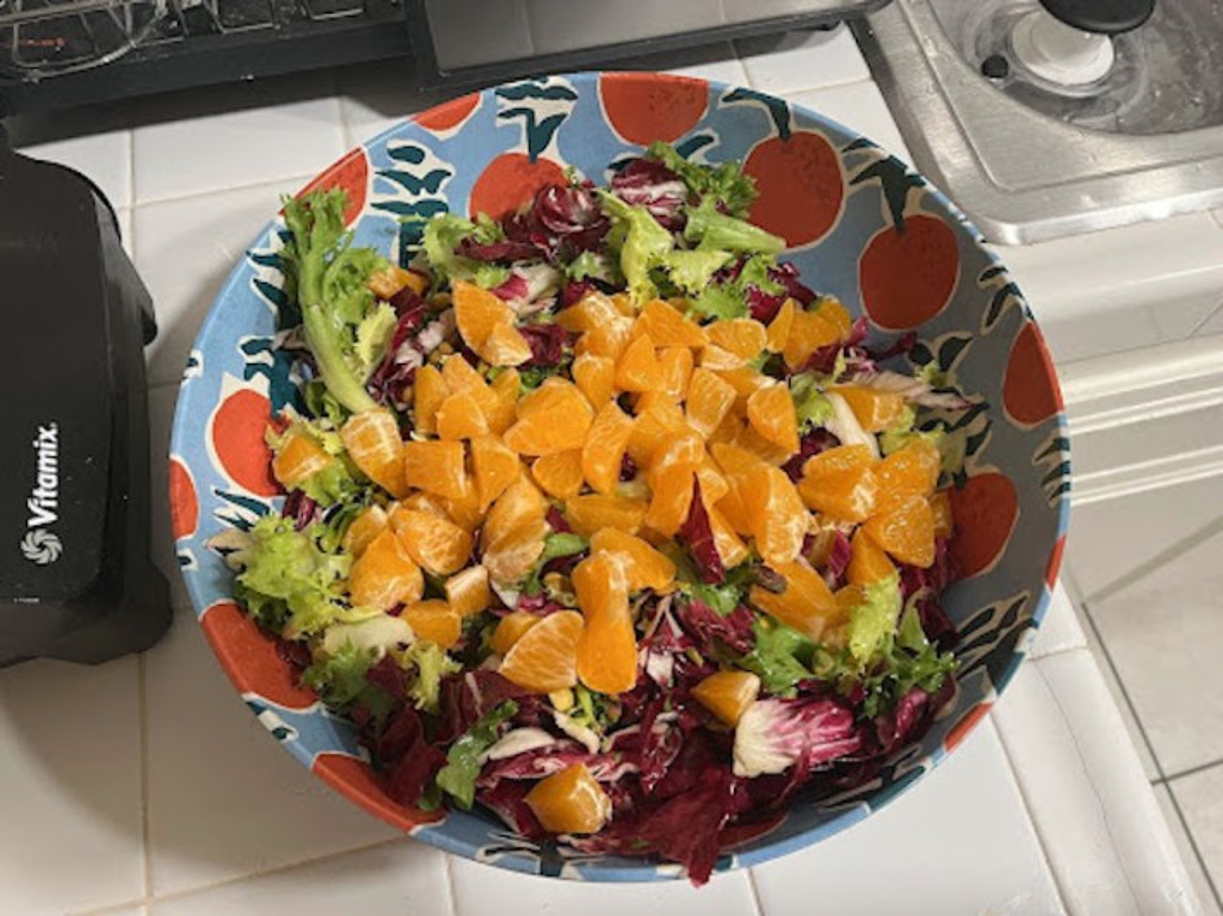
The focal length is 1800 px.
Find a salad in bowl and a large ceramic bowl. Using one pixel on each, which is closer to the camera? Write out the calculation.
Salad in bowl: pixel (603, 517), depth ≈ 63.9 cm
Large ceramic bowl: pixel (832, 253), depth ≈ 72.3 cm
Compare the depths: 63.9 < 72.3
Closer to the camera: salad in bowl
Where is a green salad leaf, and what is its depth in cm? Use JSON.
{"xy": [335, 295], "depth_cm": 68.6}
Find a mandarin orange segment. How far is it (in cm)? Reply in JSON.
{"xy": [605, 624], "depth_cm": 60.3}
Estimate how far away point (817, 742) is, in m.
0.605
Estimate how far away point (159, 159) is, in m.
0.800
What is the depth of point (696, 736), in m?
0.617
